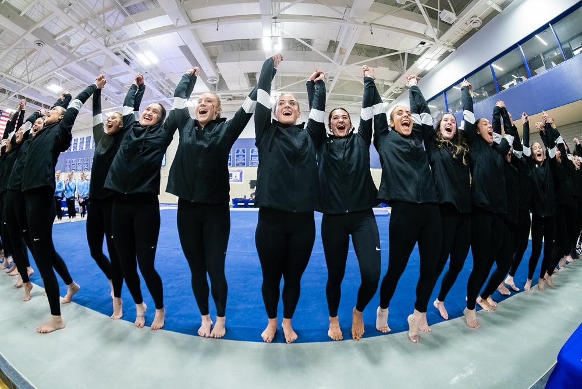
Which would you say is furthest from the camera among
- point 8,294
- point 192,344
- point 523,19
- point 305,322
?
point 523,19

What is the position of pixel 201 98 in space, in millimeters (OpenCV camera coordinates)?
(-747, -793, 1999)

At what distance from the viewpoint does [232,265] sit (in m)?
3.60

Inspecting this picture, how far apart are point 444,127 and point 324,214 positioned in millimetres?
1427

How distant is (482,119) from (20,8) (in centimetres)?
1351

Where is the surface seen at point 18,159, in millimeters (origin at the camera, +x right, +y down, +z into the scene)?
(-2531, -325, 2238)

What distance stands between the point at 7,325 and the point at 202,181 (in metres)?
2.04

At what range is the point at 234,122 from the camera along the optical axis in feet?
6.24

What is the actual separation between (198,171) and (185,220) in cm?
36

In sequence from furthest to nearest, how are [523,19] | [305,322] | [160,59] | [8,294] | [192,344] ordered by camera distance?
[160,59], [523,19], [8,294], [305,322], [192,344]

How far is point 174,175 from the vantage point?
180 cm

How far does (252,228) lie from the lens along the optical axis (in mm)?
6980

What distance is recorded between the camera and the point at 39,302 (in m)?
2.37

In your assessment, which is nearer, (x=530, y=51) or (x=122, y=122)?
(x=122, y=122)

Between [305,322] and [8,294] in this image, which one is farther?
[8,294]

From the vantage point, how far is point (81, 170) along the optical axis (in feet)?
56.0

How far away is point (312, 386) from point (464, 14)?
10.7 m

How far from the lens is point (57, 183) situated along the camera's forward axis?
900 cm

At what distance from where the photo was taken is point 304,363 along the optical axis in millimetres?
1516

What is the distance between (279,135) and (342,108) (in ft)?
2.42

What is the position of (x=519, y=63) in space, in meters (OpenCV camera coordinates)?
(7.35, -4.22, 7.75)

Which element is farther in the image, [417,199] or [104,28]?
[104,28]

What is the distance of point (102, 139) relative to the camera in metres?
2.21
